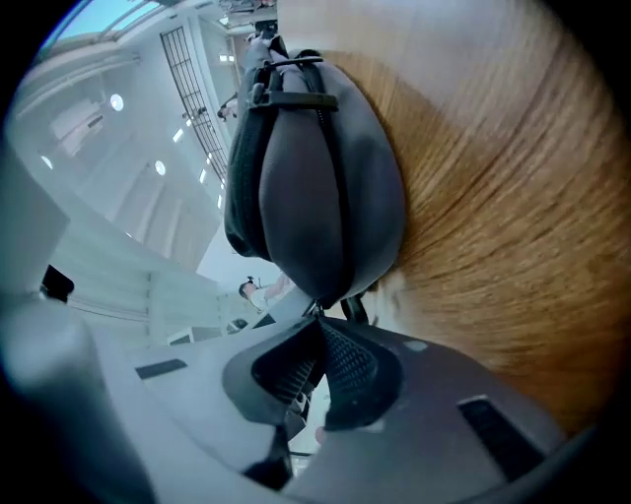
Comparing point (186, 322) and point (221, 303), the more distant object is point (221, 303).
Point (189, 317) appears at a camera distance of 1.93m.
As the crow flies, point (189, 317) to point (186, 322) is 0.11m.
